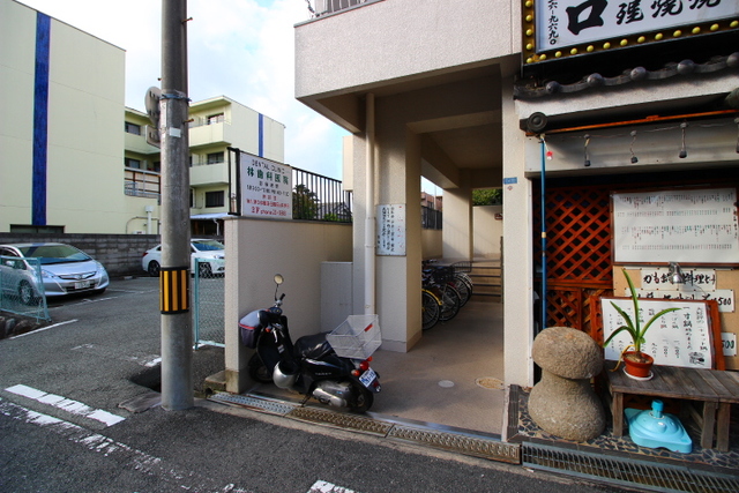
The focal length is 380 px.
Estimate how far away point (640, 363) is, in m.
3.160
